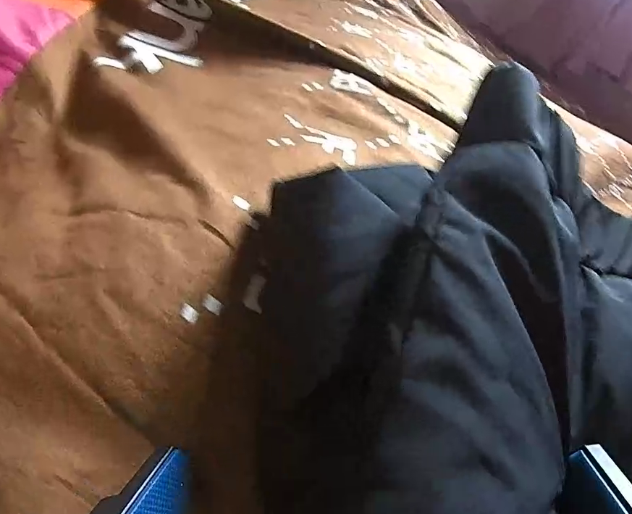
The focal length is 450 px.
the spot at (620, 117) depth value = 99.7 centimetres
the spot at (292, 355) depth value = 10.5 centimetres
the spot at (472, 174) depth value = 12.4 centimetres
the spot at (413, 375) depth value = 8.7 centimetres
